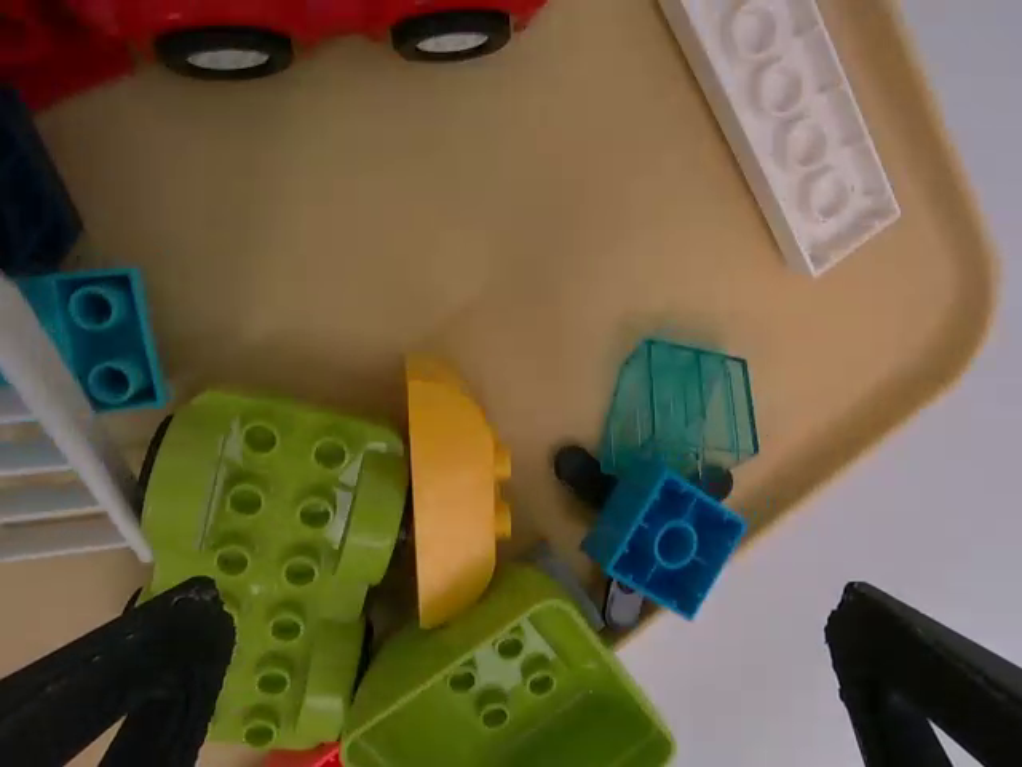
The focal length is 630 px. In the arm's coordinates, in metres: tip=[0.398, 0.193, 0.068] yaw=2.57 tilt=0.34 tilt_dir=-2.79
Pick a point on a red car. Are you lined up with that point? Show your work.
Red car: at (203, 39)
Going straight down, the gripper lands at: (476, 488)
Error right in the image ≈ -0.053 m
Error up in the image ≈ 0.099 m
Image right, in the arm's axes = (cos(yaw), sin(yaw)) = (cos(2.57), sin(2.57)) = (-0.841, 0.541)
Image up, in the arm's axes = (-sin(yaw), cos(yaw)) = (-0.541, -0.841)
Move = error right * image right + error up * image up = -0.053 * (-0.841, 0.541) + 0.099 * (-0.541, -0.841) = (-0.009, -0.112) m
Goal = tip + move = (0.398, 0.193) + (-0.009, -0.112) = (0.389, 0.081) m
Length of the move = sqrt((-0.009)^2 + (-0.112)^2) = 0.112 m
Lined up (within 0.02 m)? 0.112 >= 0.02, so no
